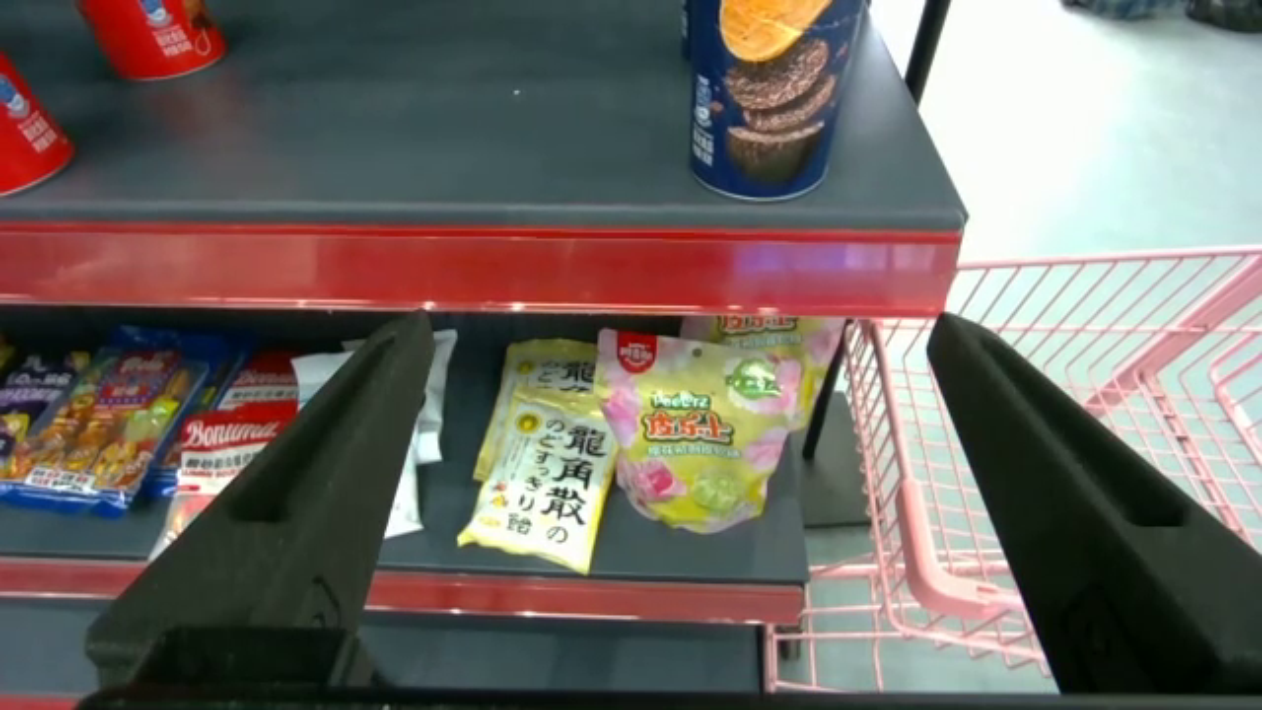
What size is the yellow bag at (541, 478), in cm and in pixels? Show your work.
Real size ≈ 17.6 cm
Endpoints: (523, 553), (564, 392)
Size in the image = √((564 - 523)² + (553 - 392)²) = 166 px
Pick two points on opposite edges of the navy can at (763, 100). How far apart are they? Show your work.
Real size ≈ 5.8 cm
Endpoints: (695, 100), (839, 100)
Size in the image = 839 - 695 = 144 px
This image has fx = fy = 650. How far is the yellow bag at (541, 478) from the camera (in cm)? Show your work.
Depth = focal length × real size / size in the image = 650 × 17.6 / 166 = 68.9 cm
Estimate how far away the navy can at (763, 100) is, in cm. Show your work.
Depth = focal length × real size / size in the image = 650 × 5.8 / 144 = 26.2 cm
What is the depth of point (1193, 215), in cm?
188.3
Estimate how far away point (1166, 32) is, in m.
2.56
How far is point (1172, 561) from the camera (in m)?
0.07
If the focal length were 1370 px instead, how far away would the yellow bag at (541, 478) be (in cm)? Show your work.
Depth = focal length × real size / size in the image = 1370 × 17.6 / 166 = 145.3 cm
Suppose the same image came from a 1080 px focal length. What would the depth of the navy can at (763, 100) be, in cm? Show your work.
Depth = focal length × real size / size in the image = 1080 × 5.8 / 144 = 43.5 cm
